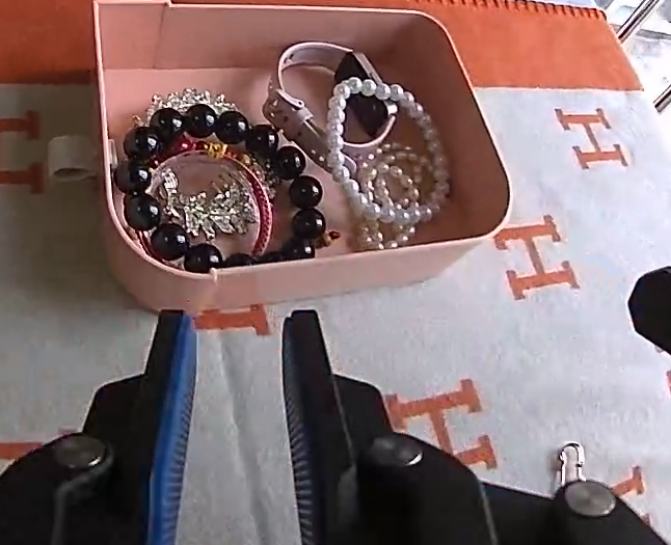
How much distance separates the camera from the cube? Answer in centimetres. not in view
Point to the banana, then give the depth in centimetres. not found
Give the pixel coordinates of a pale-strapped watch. (325, 56)
